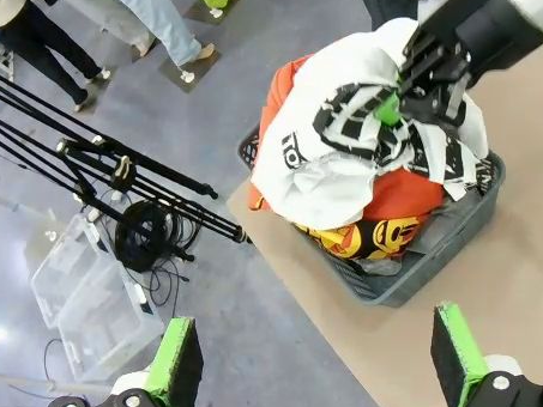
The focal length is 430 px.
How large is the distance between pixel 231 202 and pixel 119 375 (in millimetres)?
1499

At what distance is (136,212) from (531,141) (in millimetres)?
1843

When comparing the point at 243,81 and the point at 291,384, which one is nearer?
the point at 291,384

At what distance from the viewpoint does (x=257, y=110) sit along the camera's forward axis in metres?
1.97

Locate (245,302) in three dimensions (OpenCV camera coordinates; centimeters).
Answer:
(-10.7, 38.6, 166.7)

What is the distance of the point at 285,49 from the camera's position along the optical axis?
202.9cm

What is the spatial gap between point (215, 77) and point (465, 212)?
6.184 feet

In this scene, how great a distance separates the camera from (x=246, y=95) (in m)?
2.04

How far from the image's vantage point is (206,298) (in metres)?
1.75

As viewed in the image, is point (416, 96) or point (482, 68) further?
point (416, 96)

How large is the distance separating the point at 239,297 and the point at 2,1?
2036 mm

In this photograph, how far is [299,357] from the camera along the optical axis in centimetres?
148.9

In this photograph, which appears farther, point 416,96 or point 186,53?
point 186,53

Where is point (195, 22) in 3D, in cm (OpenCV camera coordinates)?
(-48.0, -110.1, 247.2)

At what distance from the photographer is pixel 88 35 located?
123.49 inches

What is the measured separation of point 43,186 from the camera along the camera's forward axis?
8.755ft

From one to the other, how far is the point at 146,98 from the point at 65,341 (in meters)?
1.41

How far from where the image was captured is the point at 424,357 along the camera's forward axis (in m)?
0.51

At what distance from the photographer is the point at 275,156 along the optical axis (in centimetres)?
45.8

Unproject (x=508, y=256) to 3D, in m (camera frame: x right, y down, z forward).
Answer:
(0.305, 0.072, 0.501)

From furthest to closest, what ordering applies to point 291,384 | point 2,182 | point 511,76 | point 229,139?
1. point 2,182
2. point 229,139
3. point 291,384
4. point 511,76

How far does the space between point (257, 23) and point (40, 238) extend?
73.54 inches

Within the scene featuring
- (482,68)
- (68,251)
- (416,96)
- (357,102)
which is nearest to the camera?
(482,68)
